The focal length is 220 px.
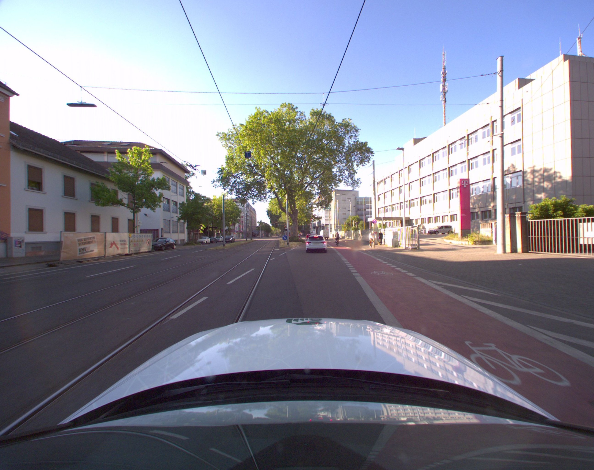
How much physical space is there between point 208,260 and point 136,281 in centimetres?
617

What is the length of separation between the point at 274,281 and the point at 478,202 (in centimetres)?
4691

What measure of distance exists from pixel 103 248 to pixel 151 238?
6.89 metres

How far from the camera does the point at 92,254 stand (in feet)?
49.4

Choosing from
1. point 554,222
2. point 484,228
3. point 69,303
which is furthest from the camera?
point 484,228

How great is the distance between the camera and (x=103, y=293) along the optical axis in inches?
244

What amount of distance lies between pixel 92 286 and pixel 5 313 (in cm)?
242

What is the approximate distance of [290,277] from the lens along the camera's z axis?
788 cm

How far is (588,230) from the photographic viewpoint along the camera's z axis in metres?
10.6

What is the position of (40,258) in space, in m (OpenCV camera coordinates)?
(-18.99, 1.74, 16.20)

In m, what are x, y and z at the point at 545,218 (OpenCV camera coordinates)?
(14.83, -0.92, 13.48)

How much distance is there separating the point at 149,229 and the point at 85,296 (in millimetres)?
35366

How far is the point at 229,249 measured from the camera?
24.1m

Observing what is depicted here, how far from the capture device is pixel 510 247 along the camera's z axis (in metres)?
13.8

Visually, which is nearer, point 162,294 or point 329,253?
point 162,294

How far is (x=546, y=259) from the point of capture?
1022 cm

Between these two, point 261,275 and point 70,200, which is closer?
point 261,275

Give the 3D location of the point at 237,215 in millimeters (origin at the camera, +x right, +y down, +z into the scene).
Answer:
(-17232, -4904, 60248)

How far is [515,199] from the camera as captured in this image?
3363 centimetres

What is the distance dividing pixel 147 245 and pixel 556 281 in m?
27.9

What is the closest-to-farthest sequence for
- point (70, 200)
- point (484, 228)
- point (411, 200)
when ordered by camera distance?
point (70, 200)
point (484, 228)
point (411, 200)

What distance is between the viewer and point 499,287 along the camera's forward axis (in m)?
6.14

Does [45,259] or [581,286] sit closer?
[581,286]
